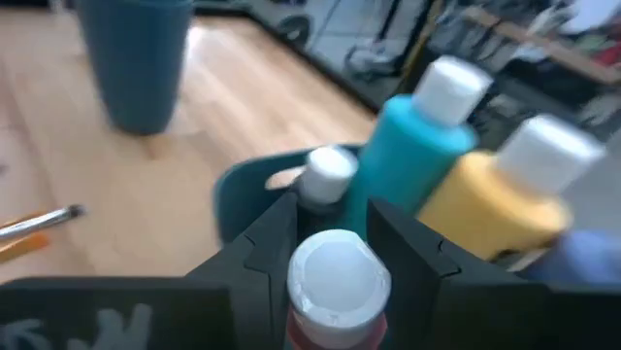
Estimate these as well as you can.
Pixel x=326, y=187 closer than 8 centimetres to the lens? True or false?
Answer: false
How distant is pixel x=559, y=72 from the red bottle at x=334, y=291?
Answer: 271.8 centimetres
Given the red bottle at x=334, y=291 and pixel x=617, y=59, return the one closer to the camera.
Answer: the red bottle at x=334, y=291
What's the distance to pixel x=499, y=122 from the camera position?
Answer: 273.3 centimetres
